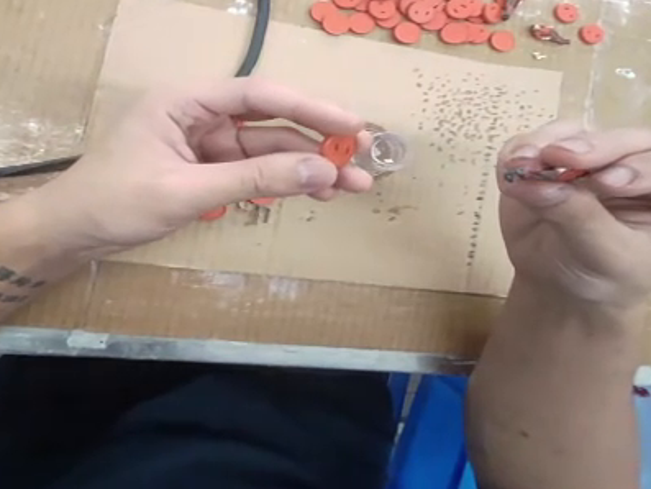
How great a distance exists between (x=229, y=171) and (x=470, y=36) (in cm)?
23.5

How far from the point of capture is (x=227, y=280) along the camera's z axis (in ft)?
0.994

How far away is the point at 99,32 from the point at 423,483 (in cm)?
63.5

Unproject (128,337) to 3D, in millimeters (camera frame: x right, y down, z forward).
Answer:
(-109, 66, 298)

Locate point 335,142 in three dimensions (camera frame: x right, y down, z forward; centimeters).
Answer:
(0.3, -4.7, 17.7)

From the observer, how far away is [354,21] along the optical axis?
281 millimetres

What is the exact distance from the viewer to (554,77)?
338 millimetres

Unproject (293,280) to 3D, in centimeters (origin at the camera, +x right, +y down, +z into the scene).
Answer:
(-2.0, 2.5, 31.5)

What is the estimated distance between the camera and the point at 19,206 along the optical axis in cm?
18.3

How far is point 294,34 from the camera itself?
0.272 metres

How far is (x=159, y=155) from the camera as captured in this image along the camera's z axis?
0.585ft

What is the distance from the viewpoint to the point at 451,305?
35.7 cm

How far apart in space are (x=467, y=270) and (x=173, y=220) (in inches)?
8.91

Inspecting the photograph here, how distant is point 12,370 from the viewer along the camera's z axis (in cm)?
44.3

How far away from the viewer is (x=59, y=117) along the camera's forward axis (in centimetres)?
24.6

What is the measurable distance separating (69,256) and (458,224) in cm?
23.0
